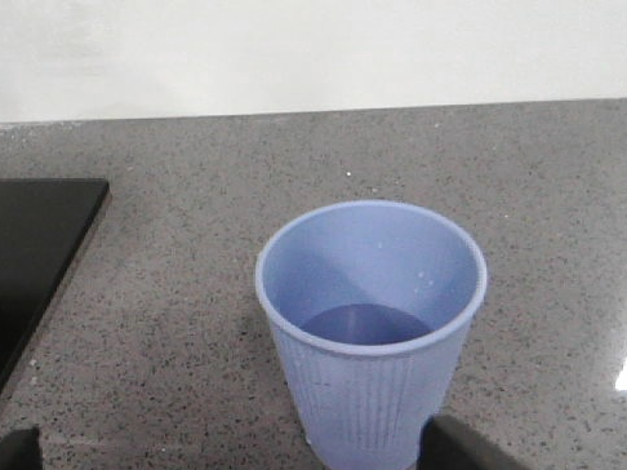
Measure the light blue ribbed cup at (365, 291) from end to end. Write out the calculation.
Physical size ≈ 11.0 cm
Edge pixels: (307, 440), (400, 203)
Apparent size = sqrt((400 - 307)^2 + (440 - 203)^2) = 255 px
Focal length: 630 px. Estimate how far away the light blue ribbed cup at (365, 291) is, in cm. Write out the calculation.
Depth = focal length * physical size / apparent size = 630 * 11.0 / 255 = 27.2 cm
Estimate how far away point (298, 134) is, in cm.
49.7
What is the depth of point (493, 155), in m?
0.442
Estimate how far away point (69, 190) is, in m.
0.473
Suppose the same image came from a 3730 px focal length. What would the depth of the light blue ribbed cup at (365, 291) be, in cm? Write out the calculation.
Depth = focal length * physical size / apparent size = 3730 * 11.0 / 255 = 160.9 cm
